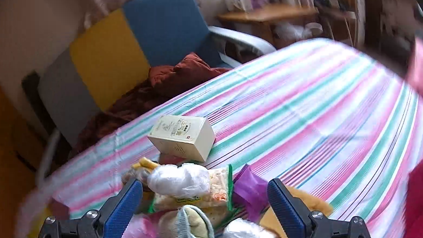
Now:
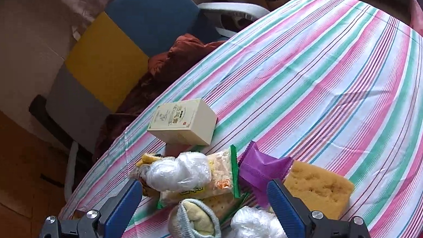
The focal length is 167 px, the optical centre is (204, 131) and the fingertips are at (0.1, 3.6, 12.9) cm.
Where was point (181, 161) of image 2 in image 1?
[187, 170]
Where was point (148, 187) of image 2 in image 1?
[146, 190]
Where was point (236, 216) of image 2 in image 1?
[230, 226]
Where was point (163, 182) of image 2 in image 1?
[168, 186]
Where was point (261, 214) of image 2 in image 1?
[253, 225]
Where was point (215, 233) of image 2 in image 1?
out of view
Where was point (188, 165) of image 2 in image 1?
[193, 174]
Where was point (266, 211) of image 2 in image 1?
[256, 223]
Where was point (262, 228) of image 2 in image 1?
[254, 237]
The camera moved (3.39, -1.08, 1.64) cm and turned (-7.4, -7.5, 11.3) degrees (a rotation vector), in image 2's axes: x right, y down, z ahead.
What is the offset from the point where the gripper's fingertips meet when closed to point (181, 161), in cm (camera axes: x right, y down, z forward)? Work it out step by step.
Same point in image 1: (187, 170)
Lens distortion: small
Corrected for the turn = (187, 170) rotated by (7.4, 7.5, -11.3) degrees = (215, 148)
Shift in x = 215 - 181 = 34 px
Pixels from centre = 215 - 204 = 11 px
Depth = (focal length · move right - pixels from centre · move ahead) / shift = (167 · 3.39 - 11 · 1.64) / 34 = (566.13 - 18.04) / 34 = 548.09 / 34 = 16.1 cm
Right of the camera = (x - centre x) · depth / focal length = (181 - 204) · 16.1 / 167 = -2.2 cm
Down from the camera = (y - centre y) · depth / focal length = (161 - 131) · 16.1 / 167 = 2.9 cm
Offset = (right, down, depth) - fingertips = (-2.2, 2.9, 16.1) - (0.1, 3.6, 12.9) = (-2.3, -0.7, 3.2) cm
Between the fingers? no
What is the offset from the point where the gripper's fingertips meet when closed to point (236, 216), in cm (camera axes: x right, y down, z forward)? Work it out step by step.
Same point in image 1: (230, 226)
Lens distortion: too large to triangulate
Estimated depth ≈ 14.0 cm
Right of the camera ≈ 3.1 cm
Down from the camera ≈ 7.9 cm
Offset = (right, down, depth) - fingertips = (3.1, 7.9, 14.0) - (0.1, 3.6, 12.9) = (3.0, 4.3, 1.1) cm
Between the fingers? no
